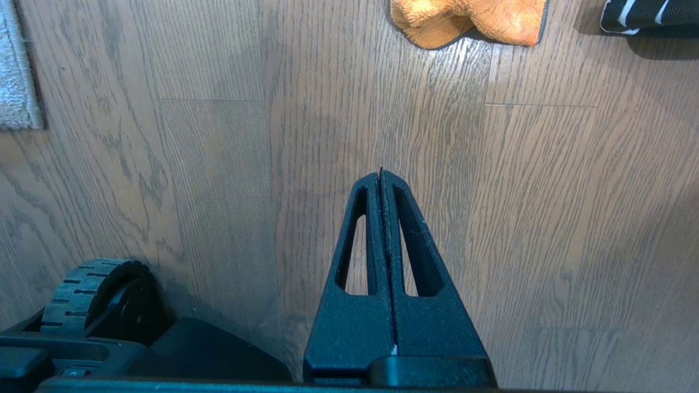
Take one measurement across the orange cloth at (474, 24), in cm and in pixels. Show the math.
Real size ≈ 15.3 cm
Endpoints: (396, 24), (541, 24)
Size in pixels = 541 - 396 = 145 px
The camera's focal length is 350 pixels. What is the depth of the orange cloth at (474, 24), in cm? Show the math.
Distance from the camera = focal length · real size / size in pixels = 350 · 15.3 / 145 = 36.9 cm
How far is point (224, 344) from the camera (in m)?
0.49
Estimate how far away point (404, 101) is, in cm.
40.6
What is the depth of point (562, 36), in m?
0.38
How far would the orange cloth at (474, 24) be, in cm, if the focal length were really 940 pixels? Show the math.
Distance from the camera = focal length · real size / size in pixels = 940 · 15.3 / 145 = 99.2 cm
